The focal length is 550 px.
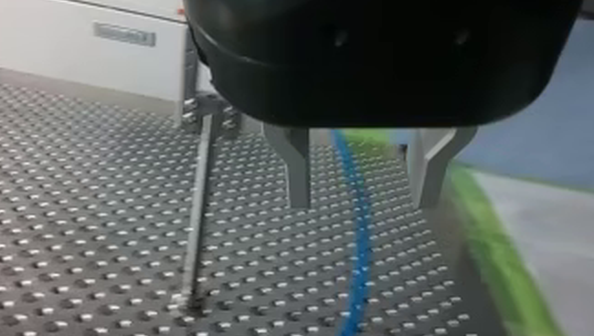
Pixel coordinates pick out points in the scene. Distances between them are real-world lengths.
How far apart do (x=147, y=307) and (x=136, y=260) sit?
50 mm

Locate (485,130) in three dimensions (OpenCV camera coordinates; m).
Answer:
(0.305, -0.061, 0.890)

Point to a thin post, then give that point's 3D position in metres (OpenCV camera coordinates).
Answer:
[201, 205], at (-0.050, 0.020, 0.296)

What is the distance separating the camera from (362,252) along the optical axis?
1.359ft

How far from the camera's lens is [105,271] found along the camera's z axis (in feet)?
1.097

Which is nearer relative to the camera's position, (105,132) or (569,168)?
(105,132)

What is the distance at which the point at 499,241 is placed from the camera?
48.0 cm

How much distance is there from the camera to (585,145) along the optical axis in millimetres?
855

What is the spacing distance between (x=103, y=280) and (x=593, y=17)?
3.708 ft

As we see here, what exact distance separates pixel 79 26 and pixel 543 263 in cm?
96.8

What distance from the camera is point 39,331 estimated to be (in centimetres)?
27.8

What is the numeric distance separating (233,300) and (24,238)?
137 millimetres

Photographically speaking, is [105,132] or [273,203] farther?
[105,132]

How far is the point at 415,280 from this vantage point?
15.33 inches

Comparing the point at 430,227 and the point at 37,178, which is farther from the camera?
the point at 430,227

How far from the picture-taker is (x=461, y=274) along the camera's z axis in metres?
0.410

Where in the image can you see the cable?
(360, 251)

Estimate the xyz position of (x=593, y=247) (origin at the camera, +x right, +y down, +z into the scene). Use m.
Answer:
(0.286, 0.077, 0.526)

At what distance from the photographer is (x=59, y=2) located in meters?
1.089
